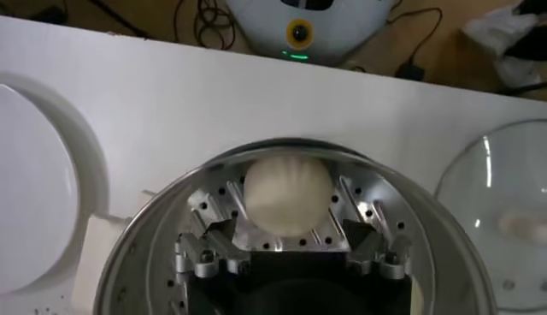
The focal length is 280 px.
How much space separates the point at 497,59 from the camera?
3.601 ft

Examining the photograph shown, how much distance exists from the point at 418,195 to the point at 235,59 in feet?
1.003

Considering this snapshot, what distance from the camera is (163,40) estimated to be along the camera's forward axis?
43.32 inches

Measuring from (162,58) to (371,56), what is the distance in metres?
0.953

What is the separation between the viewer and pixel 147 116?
409 millimetres

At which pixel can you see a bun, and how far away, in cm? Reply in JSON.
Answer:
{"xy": [286, 194], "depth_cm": 21.9}

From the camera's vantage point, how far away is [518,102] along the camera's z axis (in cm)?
39.9

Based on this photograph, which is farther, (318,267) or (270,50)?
(270,50)

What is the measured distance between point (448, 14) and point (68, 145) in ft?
4.382

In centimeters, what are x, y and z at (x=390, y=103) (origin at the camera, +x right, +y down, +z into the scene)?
(16.3, -8.3, 40.5)

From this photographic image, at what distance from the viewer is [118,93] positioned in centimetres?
40.4

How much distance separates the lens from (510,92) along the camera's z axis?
111.8 centimetres

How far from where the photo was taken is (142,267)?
26.5cm

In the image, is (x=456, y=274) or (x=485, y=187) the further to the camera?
(x=485, y=187)

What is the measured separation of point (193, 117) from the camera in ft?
1.342

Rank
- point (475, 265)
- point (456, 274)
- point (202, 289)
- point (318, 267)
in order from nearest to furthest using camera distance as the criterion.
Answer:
point (202, 289), point (318, 267), point (475, 265), point (456, 274)

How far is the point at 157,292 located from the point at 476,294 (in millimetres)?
280

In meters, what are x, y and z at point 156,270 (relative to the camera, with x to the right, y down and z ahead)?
(-0.118, 0.107, 0.276)
